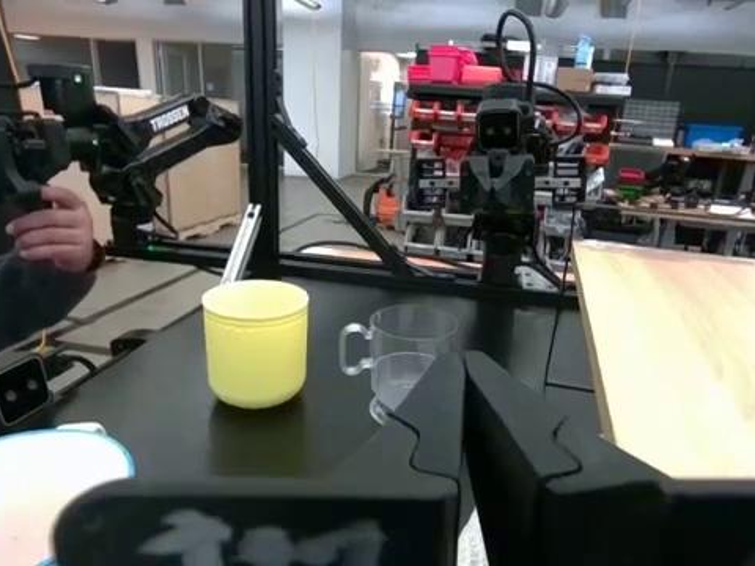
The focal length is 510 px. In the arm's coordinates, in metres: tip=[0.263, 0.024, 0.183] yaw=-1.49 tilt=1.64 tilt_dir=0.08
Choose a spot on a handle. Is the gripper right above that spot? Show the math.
Handle: pixel (353, 327)
Spot straight below the gripper: (441, 556)
Offset right in the picture ≈ -0.052 m
Offset up in the picture ≈ 0.291 m
Picture right, in the arm's axes = (cos(yaw), sin(yaw)) = (cos(-1.49), sin(-1.49)) = (0.081, -0.997)
Picture up, in the arm's axes = (-sin(yaw), cos(yaw)) = (0.997, 0.081)
Move = offset right * picture right + offset up * picture up = -0.052 * (0.081, -0.997) + 0.291 * (0.997, 0.081) = (0.286, 0.075) m
Target = tip + move = (0.263, 0.024) + (0.286, 0.075) = (0.549, 0.099) m
Distance to move = sqrt(0.286^2 + 0.075^2) = 0.296 m
Lined up (within 0.02 m)? 0.296 >= 0.02, so no
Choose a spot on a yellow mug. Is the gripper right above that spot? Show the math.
Yellow mug: pixel (235, 329)
Spot straight below the gripper: (441, 556)
Offset right in the picture ≈ -0.143 m
Offset up in the picture ≈ 0.271 m
Picture right, in the arm's axes = (cos(yaw), sin(yaw)) = (cos(-1.49), sin(-1.49)) = (0.081, -0.997)
Picture up, in the arm's axes = (-sin(yaw), cos(yaw)) = (0.997, 0.081)
Move = offset right * picture right + offset up * picture up = -0.143 * (0.081, -0.997) + 0.271 * (0.997, 0.081) = (0.259, 0.165) m
Target = tip + move = (0.263, 0.024) + (0.259, 0.165) = (0.522, 0.189) m
Distance to move = sqrt(0.259^2 + 0.165^2) = 0.307 m
Lined up (within 0.02 m)? 0.307 >= 0.02, so no
